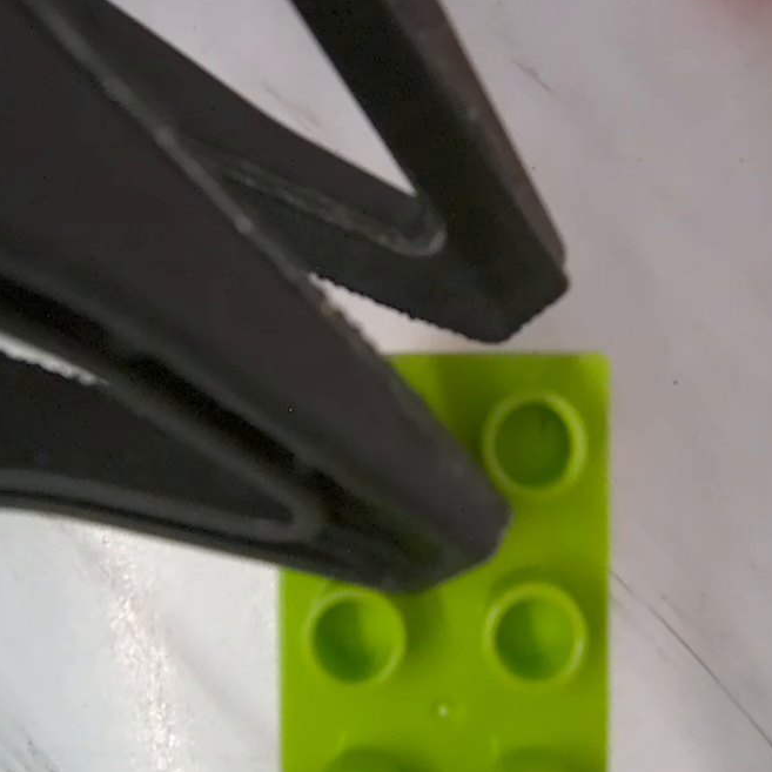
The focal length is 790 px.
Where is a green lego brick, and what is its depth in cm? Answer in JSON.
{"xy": [438, 691], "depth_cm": 7.5}
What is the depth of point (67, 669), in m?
0.21
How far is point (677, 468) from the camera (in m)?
0.21
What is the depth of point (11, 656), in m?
0.21
